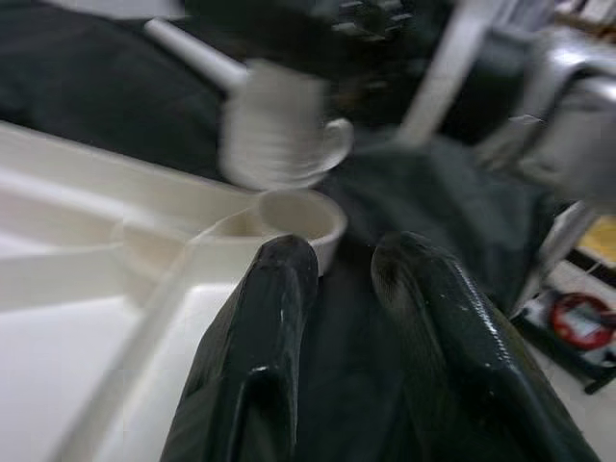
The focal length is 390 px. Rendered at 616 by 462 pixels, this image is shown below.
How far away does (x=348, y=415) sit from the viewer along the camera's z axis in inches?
7.28

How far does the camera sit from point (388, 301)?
0.092 m

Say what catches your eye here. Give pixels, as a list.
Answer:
- empty corner socket (299, 218)

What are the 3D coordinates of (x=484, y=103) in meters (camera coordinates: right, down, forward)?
(0.057, -0.041, 0.129)

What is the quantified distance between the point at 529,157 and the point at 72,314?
208 mm

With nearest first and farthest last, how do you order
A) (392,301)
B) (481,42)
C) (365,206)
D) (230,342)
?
(230,342), (392,301), (481,42), (365,206)

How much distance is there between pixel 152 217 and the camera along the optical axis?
258 mm

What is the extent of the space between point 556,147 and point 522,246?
0.264m

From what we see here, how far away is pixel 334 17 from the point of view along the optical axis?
111mm

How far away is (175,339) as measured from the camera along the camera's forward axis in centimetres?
18.3

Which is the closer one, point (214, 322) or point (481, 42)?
point (214, 322)

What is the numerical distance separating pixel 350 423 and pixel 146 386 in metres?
0.093

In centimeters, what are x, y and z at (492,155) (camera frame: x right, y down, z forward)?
(6.3, -2.6, 13.8)

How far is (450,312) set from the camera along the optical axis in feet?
0.211

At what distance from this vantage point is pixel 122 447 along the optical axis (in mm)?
137

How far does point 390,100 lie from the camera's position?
0.129 metres

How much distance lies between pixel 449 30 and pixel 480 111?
28 mm

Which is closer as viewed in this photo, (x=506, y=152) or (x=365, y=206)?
(x=506, y=152)
